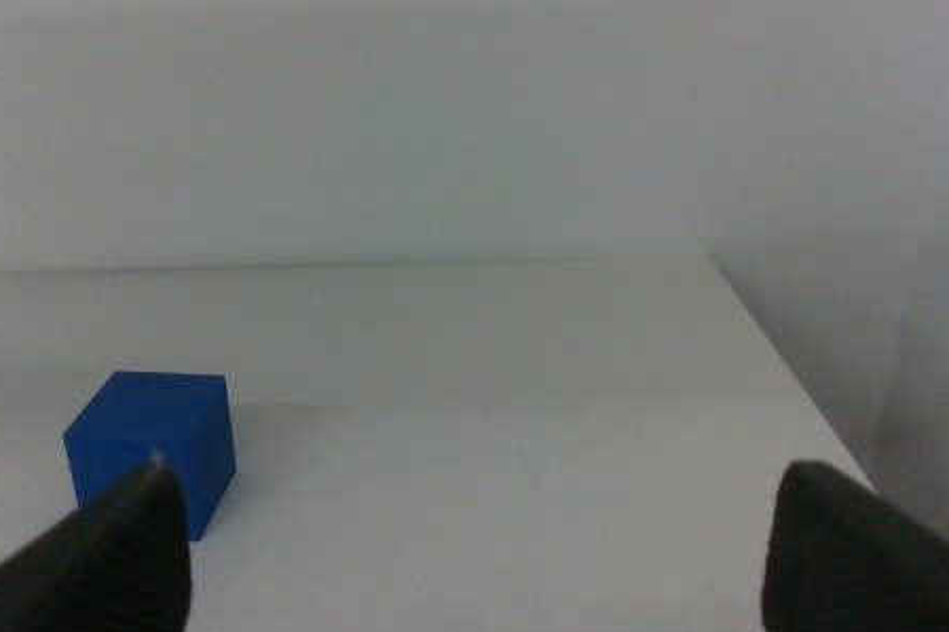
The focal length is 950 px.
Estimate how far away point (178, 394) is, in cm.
40.7
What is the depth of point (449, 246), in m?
0.663
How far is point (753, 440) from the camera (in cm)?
46.9
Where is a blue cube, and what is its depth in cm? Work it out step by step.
Position in the image: (157, 415)
Opposite edges: (76, 416), (235, 467)
Size in the image = √((235 - 76)² + (467 - 416)²) = 167 px
Actual size ≈ 7.3 cm
Distance from the camera = focal length × actual size / size in the image = 950 × 7.3 / 167 = 41.5 cm
